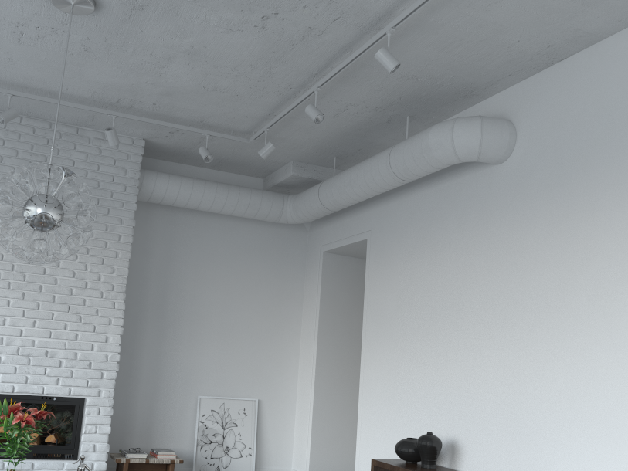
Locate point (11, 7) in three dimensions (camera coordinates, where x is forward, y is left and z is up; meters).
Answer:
(4.09, 1.82, 1.37)

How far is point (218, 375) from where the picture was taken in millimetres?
6922

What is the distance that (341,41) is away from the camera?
14.0 feet

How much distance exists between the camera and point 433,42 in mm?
4204

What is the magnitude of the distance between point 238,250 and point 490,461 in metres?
3.65

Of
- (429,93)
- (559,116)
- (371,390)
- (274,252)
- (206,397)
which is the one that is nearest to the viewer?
(559,116)

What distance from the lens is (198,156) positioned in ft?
22.3

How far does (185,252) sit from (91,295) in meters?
1.26

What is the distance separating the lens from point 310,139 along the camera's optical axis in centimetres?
609

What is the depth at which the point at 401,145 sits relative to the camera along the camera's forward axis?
16.9 feet

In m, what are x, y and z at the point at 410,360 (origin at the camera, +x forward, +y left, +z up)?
(5.39, -0.76, -0.98)

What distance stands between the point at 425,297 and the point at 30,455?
3.47m

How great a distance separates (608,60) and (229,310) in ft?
14.4

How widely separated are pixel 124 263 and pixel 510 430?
3.58 m

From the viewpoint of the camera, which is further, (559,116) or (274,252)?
(274,252)

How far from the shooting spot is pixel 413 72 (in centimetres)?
464

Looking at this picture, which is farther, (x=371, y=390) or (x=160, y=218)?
(x=160, y=218)

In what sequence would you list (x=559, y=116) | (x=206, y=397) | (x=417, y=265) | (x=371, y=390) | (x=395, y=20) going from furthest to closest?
(x=206, y=397)
(x=371, y=390)
(x=417, y=265)
(x=559, y=116)
(x=395, y=20)

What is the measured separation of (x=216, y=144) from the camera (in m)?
6.41

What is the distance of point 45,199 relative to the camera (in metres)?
3.49

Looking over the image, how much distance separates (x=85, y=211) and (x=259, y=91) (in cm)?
194

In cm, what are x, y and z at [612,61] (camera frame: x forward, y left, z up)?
(397, -170, 99)

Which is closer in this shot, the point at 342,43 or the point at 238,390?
the point at 342,43
